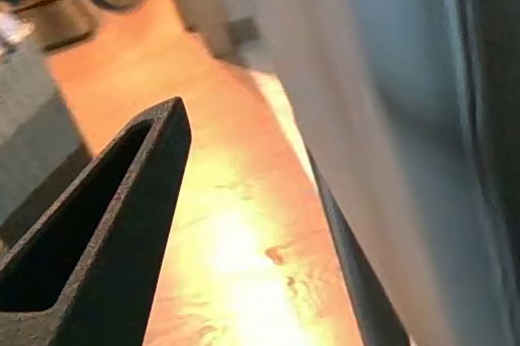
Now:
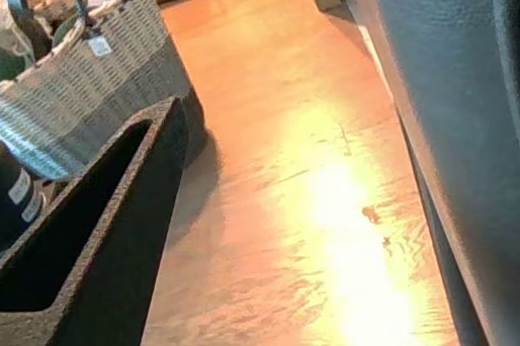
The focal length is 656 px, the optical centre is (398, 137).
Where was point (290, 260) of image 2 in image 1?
[194, 306]
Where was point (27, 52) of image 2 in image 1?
out of view
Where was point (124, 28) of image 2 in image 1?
[10, 80]
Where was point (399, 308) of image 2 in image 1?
[307, 344]
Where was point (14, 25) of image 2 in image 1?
out of view
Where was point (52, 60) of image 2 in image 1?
out of view
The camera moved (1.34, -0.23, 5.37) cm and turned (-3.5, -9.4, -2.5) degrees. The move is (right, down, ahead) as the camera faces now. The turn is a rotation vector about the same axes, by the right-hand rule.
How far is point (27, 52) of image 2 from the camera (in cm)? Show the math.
In image 1: out of view, so can't triangulate
Depth by eye ≈ 118.6 cm
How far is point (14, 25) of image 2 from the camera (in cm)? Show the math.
In image 1: out of view, so can't triangulate
Depth by eye ≈ 116.3 cm
